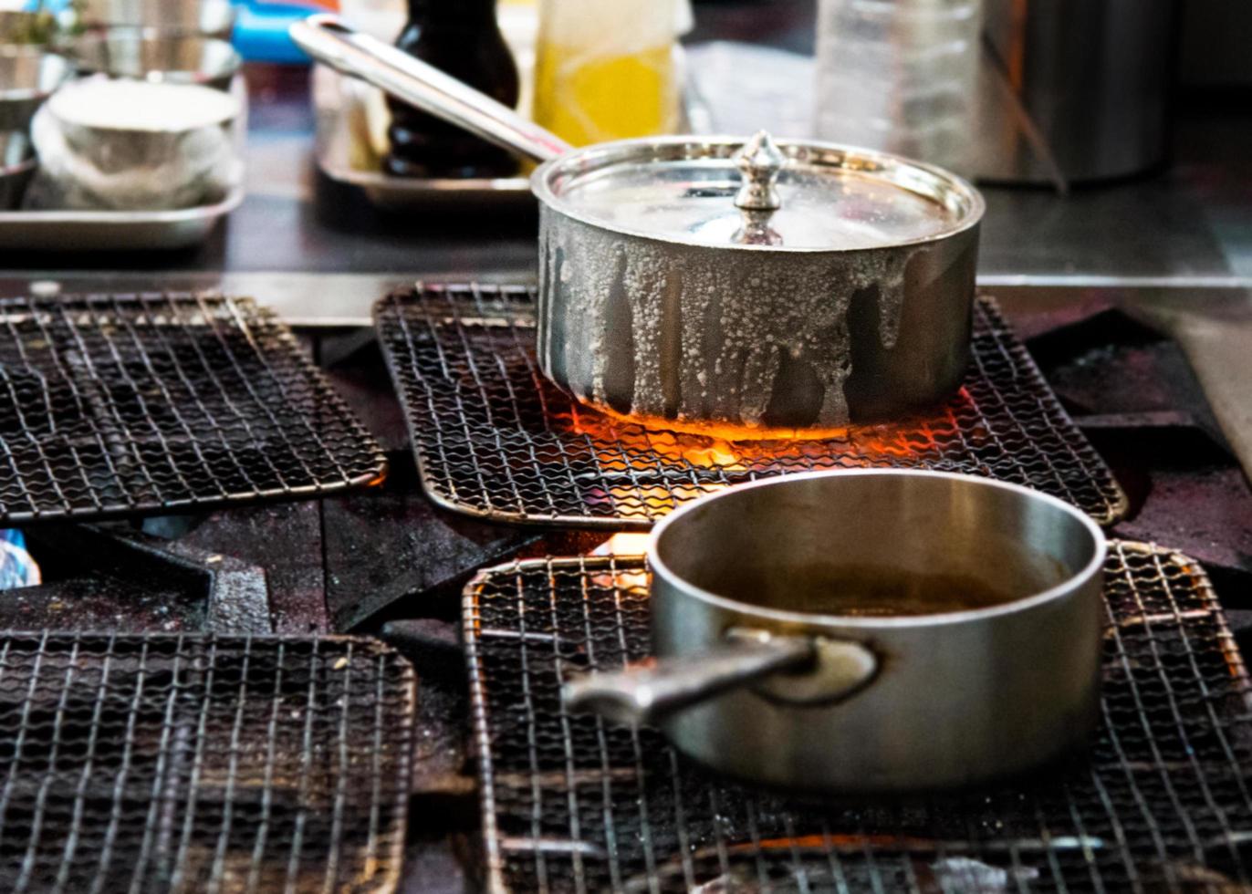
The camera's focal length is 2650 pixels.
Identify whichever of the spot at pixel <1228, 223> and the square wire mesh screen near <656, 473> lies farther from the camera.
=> The spot at pixel <1228, 223>
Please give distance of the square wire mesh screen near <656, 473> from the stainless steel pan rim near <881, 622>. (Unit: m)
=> ~0.24 m
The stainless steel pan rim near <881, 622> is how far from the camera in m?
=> ~0.81 m
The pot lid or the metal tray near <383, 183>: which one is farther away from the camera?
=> The metal tray
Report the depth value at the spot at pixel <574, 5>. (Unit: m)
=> ~1.43 m
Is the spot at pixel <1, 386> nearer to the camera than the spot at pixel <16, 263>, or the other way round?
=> The spot at pixel <1, 386>
